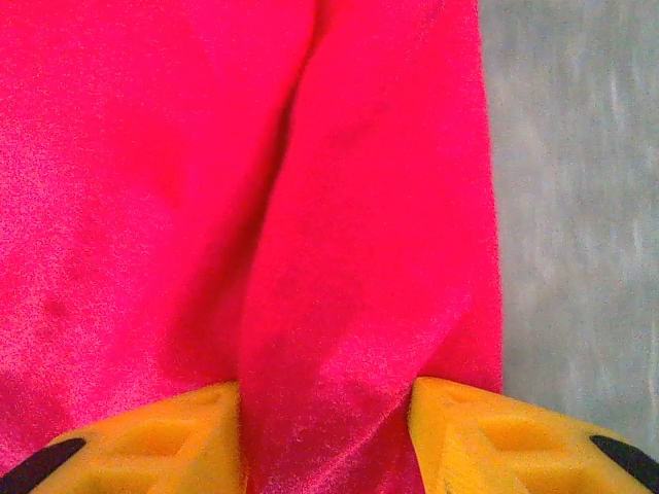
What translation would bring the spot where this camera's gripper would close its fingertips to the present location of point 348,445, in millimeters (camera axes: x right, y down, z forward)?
(3, 5, -13)

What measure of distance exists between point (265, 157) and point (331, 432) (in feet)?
0.18

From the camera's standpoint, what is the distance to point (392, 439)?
8.5cm

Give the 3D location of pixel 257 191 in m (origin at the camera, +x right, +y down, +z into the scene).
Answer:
(-0.015, -0.010, 0.082)

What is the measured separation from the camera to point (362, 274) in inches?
3.15

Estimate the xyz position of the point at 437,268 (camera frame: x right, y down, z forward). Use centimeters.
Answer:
(2.1, 0.5, 8.1)

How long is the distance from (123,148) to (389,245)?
0.189 ft

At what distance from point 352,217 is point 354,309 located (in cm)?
1.8

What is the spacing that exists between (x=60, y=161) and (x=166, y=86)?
2.7 centimetres

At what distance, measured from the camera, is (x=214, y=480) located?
0.07 meters

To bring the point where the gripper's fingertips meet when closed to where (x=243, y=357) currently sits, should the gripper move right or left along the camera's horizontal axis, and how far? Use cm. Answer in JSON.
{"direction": "left", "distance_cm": 1.8}

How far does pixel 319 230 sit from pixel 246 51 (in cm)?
3.7

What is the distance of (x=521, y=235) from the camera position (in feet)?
0.28

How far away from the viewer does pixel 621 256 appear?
0.280 feet

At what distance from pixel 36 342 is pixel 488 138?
10.3cm

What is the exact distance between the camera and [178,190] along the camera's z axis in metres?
0.08

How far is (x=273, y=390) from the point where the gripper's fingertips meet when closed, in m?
0.02

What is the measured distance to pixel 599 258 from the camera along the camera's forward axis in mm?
85

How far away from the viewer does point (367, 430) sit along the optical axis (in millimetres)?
80

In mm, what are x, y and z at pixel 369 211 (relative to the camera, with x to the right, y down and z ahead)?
(7, -6, 80)

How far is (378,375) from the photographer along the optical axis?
3.13 inches
